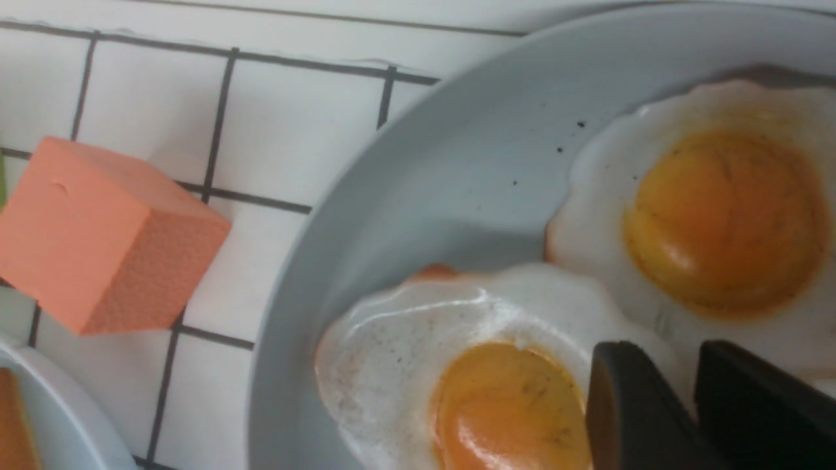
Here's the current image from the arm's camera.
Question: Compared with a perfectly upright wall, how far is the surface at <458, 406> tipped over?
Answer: Around 63°

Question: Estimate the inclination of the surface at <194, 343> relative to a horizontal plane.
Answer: Around 0°

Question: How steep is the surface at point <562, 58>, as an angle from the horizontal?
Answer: Around 46°

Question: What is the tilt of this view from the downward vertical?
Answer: Around 15°

